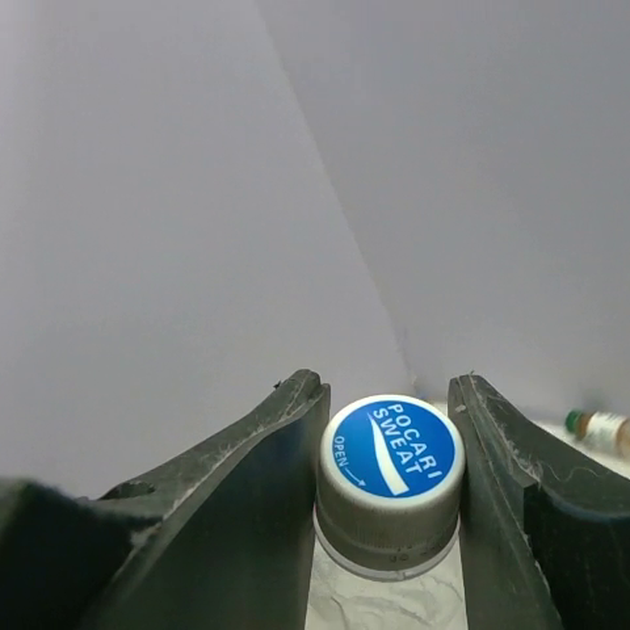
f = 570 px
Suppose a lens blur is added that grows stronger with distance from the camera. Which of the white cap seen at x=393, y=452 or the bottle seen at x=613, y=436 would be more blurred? the bottle
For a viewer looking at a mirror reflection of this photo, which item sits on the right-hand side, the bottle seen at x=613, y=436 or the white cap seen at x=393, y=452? the white cap
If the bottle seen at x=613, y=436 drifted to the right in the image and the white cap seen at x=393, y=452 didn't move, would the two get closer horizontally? no
